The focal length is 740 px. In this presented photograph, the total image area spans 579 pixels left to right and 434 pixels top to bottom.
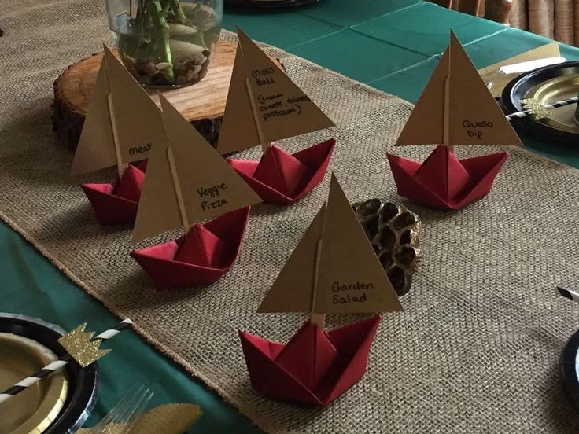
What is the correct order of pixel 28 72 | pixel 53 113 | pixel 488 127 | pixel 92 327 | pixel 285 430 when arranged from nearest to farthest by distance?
pixel 285 430, pixel 92 327, pixel 488 127, pixel 53 113, pixel 28 72

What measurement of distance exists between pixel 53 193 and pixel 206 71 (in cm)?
34

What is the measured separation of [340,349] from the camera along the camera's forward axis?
69 centimetres

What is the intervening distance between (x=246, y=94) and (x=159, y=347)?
1.08 feet

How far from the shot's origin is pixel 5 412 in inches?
24.8

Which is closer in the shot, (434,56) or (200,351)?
(200,351)

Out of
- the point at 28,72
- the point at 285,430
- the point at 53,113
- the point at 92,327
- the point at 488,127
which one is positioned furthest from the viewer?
the point at 28,72

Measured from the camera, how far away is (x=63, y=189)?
1023 millimetres

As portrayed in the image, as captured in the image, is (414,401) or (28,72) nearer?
(414,401)

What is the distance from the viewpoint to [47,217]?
0.96m

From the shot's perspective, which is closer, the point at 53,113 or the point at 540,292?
the point at 540,292

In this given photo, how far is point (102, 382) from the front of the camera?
69cm

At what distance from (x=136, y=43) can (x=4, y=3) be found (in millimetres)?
690

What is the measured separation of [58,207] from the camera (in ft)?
3.21

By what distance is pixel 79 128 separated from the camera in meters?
1.07

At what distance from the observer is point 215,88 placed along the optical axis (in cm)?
117

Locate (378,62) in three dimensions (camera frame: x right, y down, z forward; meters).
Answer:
(0.16, -0.29, 1.37)

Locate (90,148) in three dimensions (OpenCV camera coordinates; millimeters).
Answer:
(-244, -85, 915)

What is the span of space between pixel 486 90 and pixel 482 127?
49 millimetres

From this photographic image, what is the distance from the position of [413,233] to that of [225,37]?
795 millimetres

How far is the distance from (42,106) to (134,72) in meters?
0.19

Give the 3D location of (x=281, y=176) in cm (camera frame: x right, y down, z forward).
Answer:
(-1, -5, 97)

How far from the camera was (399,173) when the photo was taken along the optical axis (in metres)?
0.95
